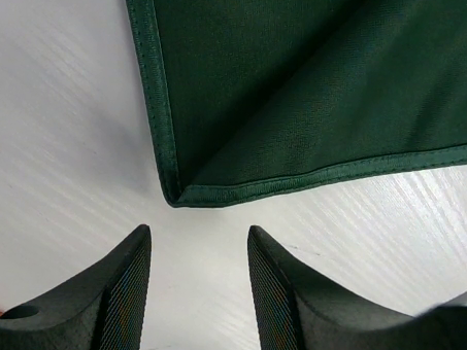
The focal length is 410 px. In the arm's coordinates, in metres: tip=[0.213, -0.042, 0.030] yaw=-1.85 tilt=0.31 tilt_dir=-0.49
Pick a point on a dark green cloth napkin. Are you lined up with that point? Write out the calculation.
Dark green cloth napkin: at (307, 63)
Where the gripper would land: (196, 214)
Offset right in the picture ≈ 0.039 m
Offset up in the picture ≈ 0.058 m
Picture right, in the arm's axes = (cos(yaw), sin(yaw)) = (cos(-1.85), sin(-1.85)) = (-0.276, -0.961)
Picture up, in the arm's axes = (-sin(yaw), cos(yaw)) = (0.961, -0.276)
Move = offset right × picture right + offset up × picture up = 0.039 × (-0.276, -0.961) + 0.058 × (0.961, -0.276) = (0.045, -0.053) m
Target = tip + move = (0.213, -0.042) + (0.045, -0.053) = (0.258, -0.095) m
Distance to move = √(0.045² + (-0.053)²) = 0.070 m
Lined up (within 0.02 m)? 0.070 ≥ 0.02, so no
